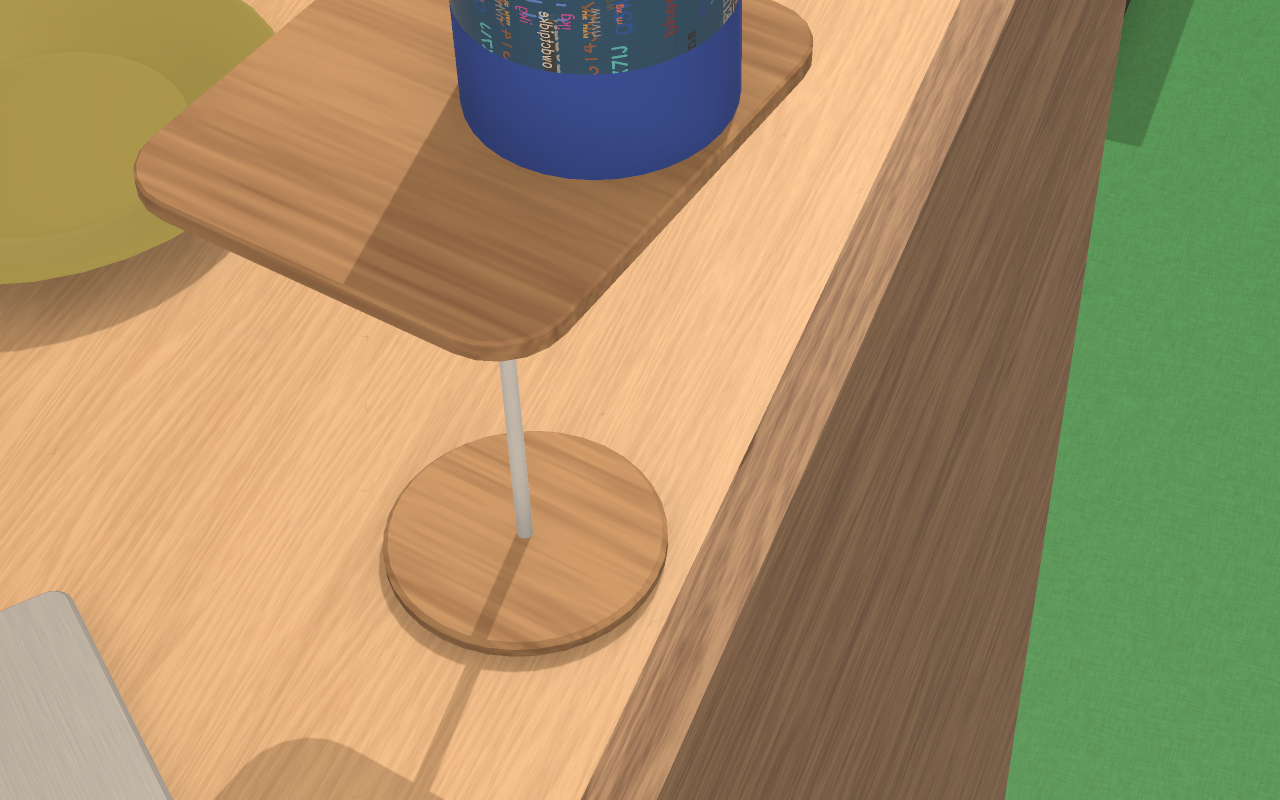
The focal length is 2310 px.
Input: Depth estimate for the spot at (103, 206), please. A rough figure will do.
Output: approx. 101 cm
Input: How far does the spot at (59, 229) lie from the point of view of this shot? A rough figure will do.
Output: approx. 100 cm
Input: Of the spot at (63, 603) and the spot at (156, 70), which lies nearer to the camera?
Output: the spot at (63, 603)
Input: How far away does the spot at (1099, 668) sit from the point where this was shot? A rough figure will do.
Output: approx. 194 cm
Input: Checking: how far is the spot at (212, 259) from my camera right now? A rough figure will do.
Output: approx. 99 cm
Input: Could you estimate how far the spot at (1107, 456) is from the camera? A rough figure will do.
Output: approx. 210 cm
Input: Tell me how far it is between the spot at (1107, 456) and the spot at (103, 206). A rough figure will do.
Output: approx. 128 cm
